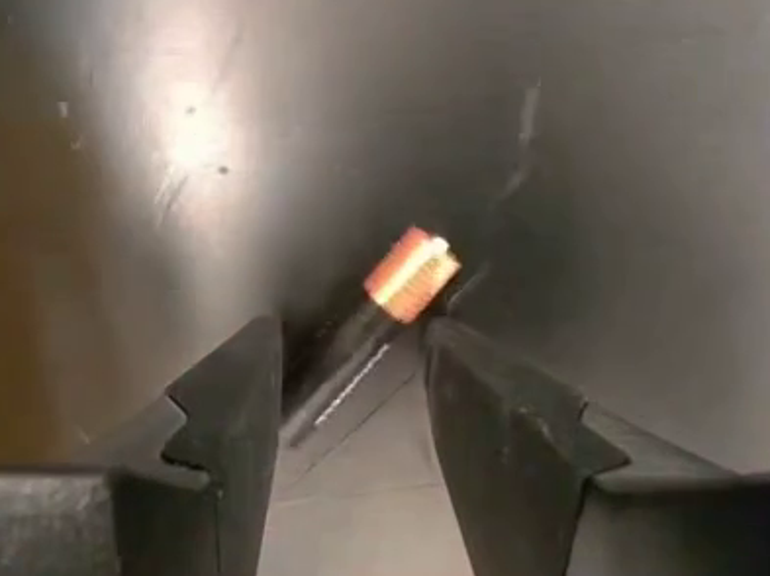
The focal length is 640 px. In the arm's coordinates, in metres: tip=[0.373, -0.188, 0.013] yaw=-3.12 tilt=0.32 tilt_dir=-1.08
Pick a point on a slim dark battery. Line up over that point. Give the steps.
Slim dark battery: pixel (353, 363)
Going straight down, the gripper lands at: (356, 345)
Gap right in the image ≈ 0.000 m
Gap up in the image ≈ -0.004 m
Image right, in the arm's axes = (cos(yaw), sin(yaw)) = (cos(-3.12), sin(-3.12)) = (-1.000, -0.022)
Image up, in the arm's axes = (-sin(yaw), cos(yaw)) = (0.022, -1.000)
Move = gap right × image right + gap up × image up = 0.000 × (-1.000, -0.022) + (-0.004) × (0.022, -1.000) = (0.000, 0.004) m
New position = tip + move = (0.373, -0.188) + (0.000, 0.004) = (0.373, -0.184) m
Length of the move = √(0.000² + 0.004²) = 0.004 m
Lined up before the move (within 0.02 m)? 0.004 < 0.02, so yes
